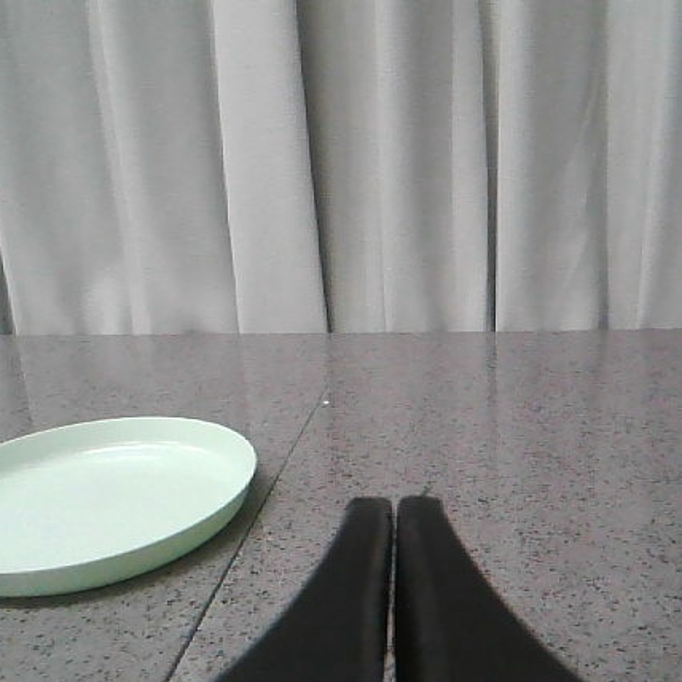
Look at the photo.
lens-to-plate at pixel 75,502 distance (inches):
17.9
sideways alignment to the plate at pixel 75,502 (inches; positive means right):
-7.0
